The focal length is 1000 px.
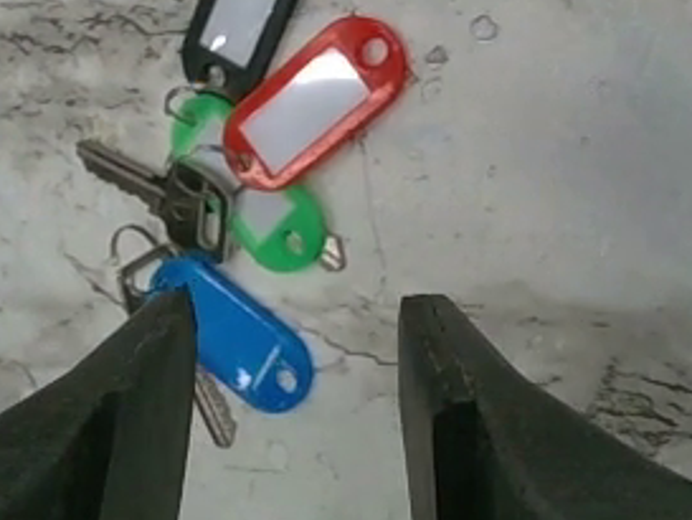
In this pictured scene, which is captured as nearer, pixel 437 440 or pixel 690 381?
pixel 437 440

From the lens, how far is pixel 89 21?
252mm

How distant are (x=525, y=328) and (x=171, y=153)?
95 mm

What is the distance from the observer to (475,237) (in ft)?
0.699

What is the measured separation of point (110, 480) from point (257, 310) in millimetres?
148

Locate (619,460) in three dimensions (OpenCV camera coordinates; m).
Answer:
(0.023, 0.017, 0.086)

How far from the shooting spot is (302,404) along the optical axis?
0.793 feet

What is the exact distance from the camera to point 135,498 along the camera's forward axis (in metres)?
0.103

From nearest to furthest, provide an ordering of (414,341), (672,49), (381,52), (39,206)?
(414,341)
(672,49)
(381,52)
(39,206)

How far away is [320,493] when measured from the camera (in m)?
0.244

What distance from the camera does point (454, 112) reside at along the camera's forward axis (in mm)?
210

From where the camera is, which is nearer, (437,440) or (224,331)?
(437,440)

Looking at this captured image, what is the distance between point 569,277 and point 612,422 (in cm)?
3.1

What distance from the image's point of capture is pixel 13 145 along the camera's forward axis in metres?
0.272

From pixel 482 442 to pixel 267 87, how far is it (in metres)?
0.147

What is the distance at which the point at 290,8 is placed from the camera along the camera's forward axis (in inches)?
8.70

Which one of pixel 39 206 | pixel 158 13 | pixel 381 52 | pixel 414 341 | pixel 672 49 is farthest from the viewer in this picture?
pixel 39 206

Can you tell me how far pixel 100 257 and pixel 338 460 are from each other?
8.2 centimetres

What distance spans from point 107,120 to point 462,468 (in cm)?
18.8

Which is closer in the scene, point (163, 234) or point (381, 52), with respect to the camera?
point (381, 52)

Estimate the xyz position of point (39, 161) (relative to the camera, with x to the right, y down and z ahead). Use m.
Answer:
(-0.083, -0.027, 0.268)

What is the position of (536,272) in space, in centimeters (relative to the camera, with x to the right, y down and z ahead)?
(3.9, 0.2, 20.9)

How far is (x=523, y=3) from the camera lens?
0.654ft
